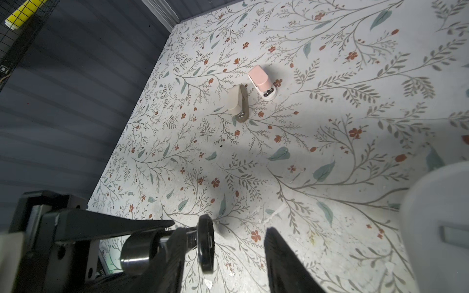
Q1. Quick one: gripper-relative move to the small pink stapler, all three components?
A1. Right by 5.7 cm, then up by 5.7 cm, then forward by 23.1 cm.

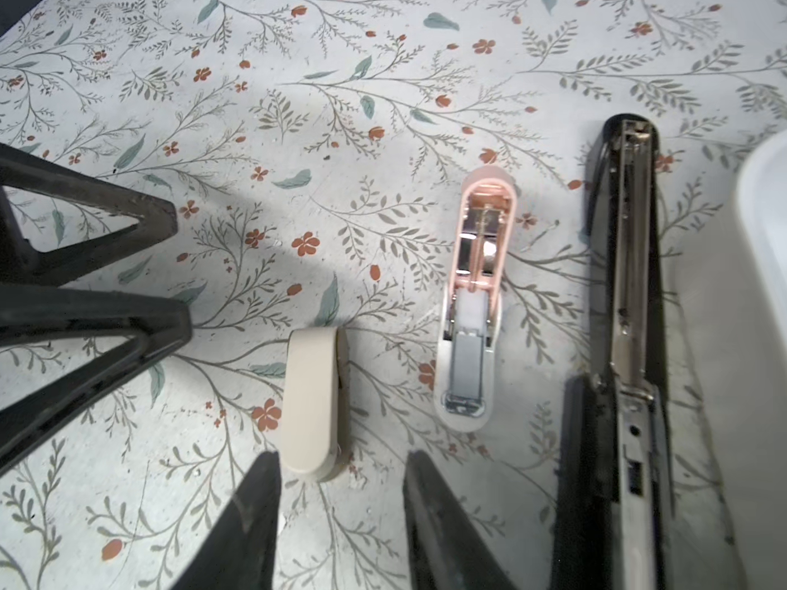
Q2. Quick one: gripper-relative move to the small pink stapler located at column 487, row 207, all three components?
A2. Right by 6.5 cm, then up by 3.2 cm, then forward by 9.3 cm.

